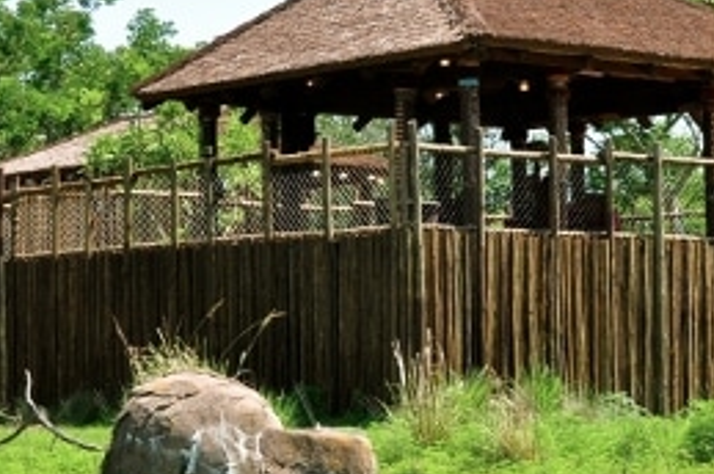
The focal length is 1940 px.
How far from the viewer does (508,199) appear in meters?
18.1

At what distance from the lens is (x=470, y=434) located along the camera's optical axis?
14.1 metres

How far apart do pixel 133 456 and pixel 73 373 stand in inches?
339

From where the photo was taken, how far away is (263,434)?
12.2m

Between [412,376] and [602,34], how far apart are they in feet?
18.2

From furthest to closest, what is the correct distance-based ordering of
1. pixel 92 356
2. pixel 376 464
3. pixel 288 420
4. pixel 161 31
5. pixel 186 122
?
1. pixel 161 31
2. pixel 186 122
3. pixel 92 356
4. pixel 288 420
5. pixel 376 464

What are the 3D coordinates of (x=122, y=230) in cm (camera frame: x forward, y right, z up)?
(2006, -242, 7)

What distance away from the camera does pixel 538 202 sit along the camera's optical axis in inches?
708

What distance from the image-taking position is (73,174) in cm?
2960

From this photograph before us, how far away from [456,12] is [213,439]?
8187 millimetres

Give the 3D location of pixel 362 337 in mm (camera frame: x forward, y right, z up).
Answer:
(17130, 49, -887)

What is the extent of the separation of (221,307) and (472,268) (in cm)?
291

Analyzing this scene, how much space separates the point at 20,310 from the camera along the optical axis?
21.6m

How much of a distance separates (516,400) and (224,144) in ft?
66.1

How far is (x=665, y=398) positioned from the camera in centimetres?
1823

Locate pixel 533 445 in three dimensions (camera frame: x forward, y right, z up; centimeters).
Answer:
(1367, 124, -146)

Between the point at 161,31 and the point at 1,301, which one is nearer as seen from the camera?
the point at 1,301

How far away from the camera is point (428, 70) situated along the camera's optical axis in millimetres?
19870

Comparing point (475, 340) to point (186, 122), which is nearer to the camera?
point (475, 340)

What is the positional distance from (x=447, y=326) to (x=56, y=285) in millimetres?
5844

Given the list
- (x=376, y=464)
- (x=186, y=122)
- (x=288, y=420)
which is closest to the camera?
(x=376, y=464)

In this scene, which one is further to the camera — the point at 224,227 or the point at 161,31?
the point at 161,31

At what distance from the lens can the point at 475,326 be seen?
1691 centimetres
